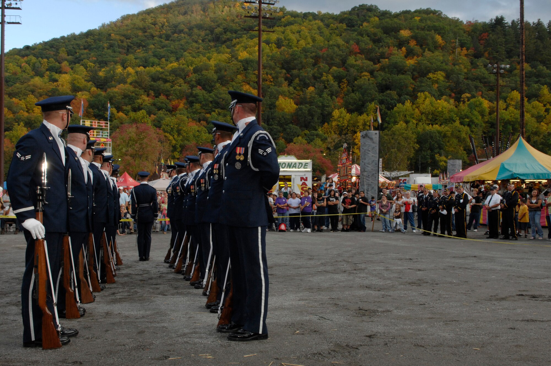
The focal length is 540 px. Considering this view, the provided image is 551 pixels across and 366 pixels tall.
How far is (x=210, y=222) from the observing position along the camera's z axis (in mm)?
6816

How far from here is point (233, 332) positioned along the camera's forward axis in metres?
5.20

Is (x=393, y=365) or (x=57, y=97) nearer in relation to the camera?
(x=393, y=365)

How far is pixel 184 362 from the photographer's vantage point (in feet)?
14.1

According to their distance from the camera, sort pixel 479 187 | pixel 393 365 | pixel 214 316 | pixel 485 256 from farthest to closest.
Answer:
1. pixel 479 187
2. pixel 485 256
3. pixel 214 316
4. pixel 393 365

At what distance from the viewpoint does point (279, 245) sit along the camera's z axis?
51.0ft

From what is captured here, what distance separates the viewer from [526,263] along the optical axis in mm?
11234

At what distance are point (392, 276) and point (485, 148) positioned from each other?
136 ft

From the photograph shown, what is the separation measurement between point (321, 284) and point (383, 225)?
14924mm

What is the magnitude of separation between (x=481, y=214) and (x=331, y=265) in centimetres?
1727

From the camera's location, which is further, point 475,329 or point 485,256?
point 485,256

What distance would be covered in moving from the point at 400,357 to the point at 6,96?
8448cm

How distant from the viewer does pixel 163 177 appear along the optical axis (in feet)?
137

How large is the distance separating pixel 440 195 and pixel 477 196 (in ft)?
6.90

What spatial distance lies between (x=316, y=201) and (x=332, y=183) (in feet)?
14.1

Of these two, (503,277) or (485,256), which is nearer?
(503,277)

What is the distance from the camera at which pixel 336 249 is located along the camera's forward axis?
14.2 metres

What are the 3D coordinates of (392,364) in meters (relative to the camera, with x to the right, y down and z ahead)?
(0.93, 1.44, 4.27)

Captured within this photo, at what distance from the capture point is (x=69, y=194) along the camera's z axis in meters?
5.30

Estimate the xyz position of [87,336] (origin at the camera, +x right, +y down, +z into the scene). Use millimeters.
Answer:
(-1820, 1481, 5203)

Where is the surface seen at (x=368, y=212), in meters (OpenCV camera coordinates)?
(4.06, 1.31, 23.53)

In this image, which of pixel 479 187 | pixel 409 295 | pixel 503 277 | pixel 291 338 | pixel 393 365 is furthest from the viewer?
pixel 479 187

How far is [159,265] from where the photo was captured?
11.7 meters
